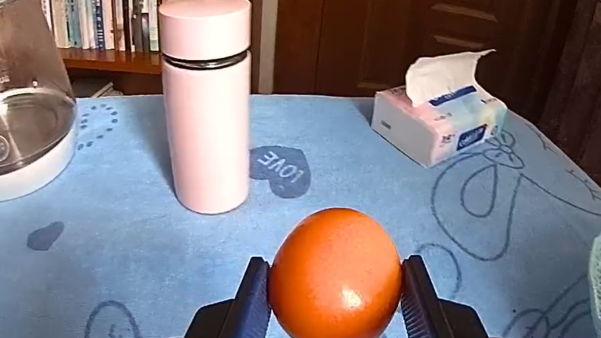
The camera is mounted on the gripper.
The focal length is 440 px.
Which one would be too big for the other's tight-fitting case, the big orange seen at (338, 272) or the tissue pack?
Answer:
the tissue pack
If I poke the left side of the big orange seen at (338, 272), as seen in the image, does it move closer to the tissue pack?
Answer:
yes
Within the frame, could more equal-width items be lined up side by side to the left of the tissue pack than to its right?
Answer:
yes
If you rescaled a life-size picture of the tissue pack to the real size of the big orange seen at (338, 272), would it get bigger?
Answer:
no
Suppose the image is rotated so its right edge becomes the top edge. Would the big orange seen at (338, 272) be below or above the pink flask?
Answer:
above
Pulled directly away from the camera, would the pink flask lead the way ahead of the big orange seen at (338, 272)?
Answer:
yes
